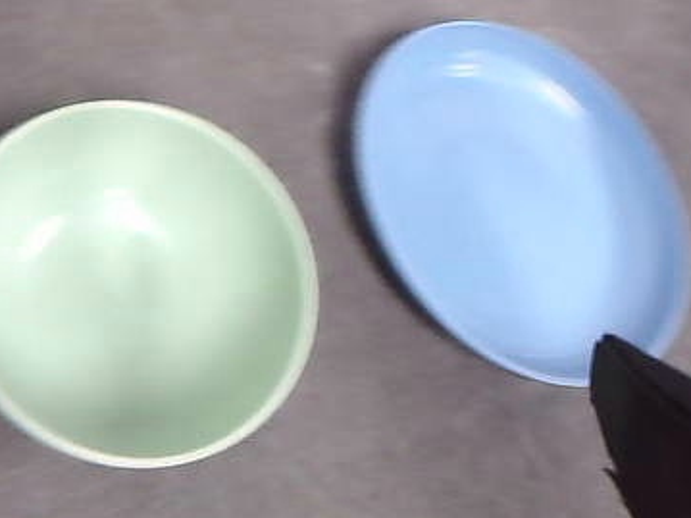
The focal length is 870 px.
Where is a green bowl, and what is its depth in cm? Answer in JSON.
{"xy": [127, 280], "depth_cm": 37.0}
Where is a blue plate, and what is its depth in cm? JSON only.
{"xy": [520, 193], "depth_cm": 47.8}
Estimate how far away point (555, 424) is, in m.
0.425
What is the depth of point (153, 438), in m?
0.317
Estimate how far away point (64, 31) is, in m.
0.410
